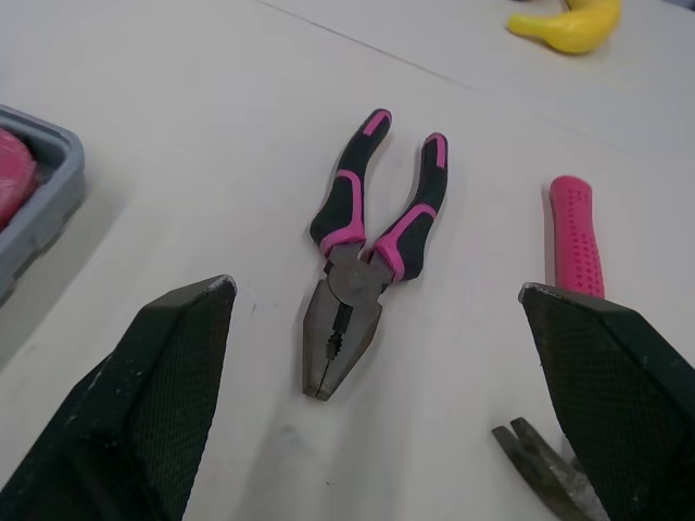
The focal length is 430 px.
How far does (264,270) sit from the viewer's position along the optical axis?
0.570ft

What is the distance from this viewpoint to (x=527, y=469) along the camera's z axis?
0.148 m

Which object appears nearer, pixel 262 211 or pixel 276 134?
pixel 262 211

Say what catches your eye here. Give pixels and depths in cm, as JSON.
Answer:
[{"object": "pink-handled hammer", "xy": [576, 245], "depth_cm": 20.5}, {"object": "pliers", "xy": [358, 254], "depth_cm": 18.6}]

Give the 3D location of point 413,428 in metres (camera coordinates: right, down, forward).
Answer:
(0.023, 0.060, 0.153)

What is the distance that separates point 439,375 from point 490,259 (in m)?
0.071

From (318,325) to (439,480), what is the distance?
0.222ft

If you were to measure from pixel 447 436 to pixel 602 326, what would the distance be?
3.89 inches

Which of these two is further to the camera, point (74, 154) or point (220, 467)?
point (74, 154)

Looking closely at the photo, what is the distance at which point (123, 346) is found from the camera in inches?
2.56

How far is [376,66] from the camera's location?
0.285m

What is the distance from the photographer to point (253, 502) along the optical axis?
0.128m

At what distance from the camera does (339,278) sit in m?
0.164

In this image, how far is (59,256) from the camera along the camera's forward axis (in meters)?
0.151

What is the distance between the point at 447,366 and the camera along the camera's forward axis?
6.71 inches

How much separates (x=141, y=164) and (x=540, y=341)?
0.172 meters

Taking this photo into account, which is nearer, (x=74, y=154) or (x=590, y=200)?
(x=74, y=154)

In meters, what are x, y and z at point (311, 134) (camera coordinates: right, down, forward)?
(-0.020, -0.069, 0.228)
